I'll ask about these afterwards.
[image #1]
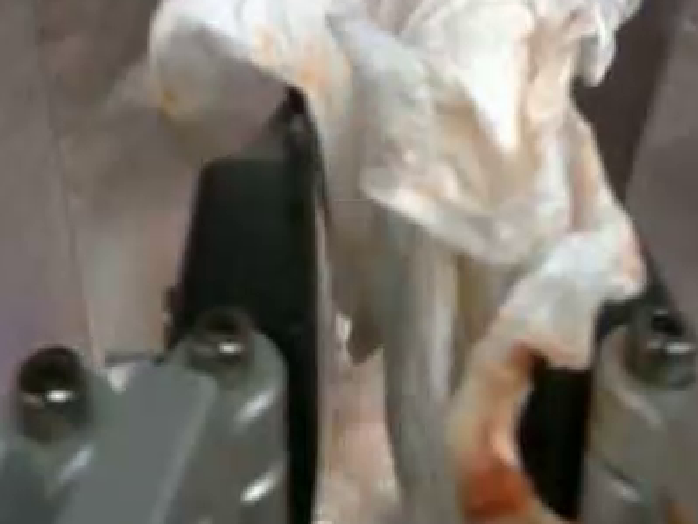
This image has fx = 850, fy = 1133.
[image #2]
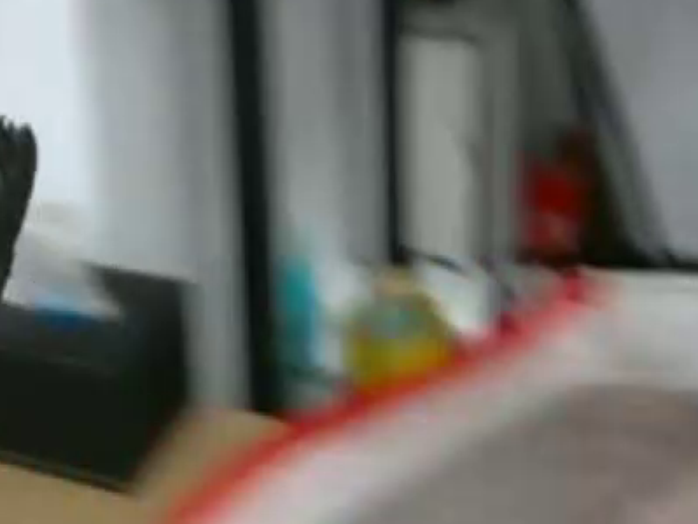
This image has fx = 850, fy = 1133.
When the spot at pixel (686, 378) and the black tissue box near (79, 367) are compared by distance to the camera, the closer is the spot at pixel (686, 378).
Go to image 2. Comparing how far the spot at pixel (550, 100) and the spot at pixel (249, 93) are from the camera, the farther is the spot at pixel (550, 100).
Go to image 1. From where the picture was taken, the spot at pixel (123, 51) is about 25.7 centimetres away.
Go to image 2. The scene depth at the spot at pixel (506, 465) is 27.8 centimetres.
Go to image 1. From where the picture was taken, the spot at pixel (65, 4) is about 23.9 centimetres away.
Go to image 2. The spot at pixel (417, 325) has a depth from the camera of 102.8 centimetres.
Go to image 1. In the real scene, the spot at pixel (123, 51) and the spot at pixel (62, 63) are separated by 1.9 centimetres, point to point.
